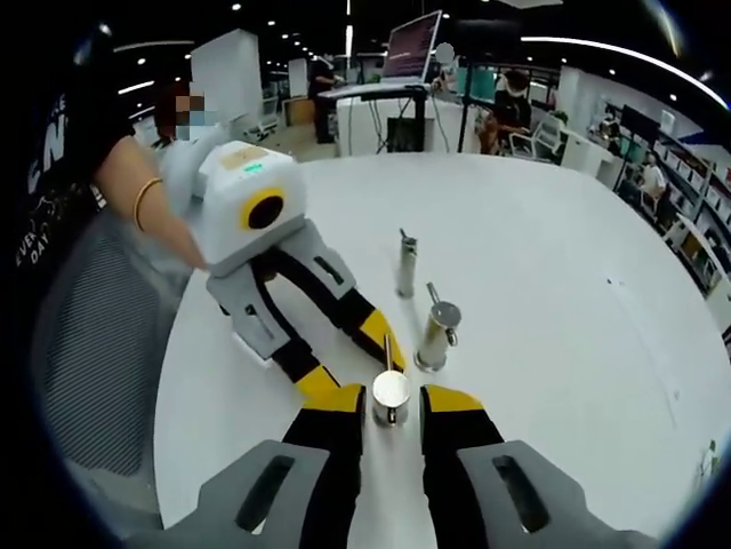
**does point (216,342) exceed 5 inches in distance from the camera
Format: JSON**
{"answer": true}

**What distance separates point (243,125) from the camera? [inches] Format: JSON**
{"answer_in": 104.2}

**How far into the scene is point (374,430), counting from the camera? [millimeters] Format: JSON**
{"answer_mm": 148}

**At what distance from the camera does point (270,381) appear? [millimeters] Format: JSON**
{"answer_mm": 171}

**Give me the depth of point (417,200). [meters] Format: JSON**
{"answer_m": 0.361}

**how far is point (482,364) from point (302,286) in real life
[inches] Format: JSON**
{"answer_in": 6.1}

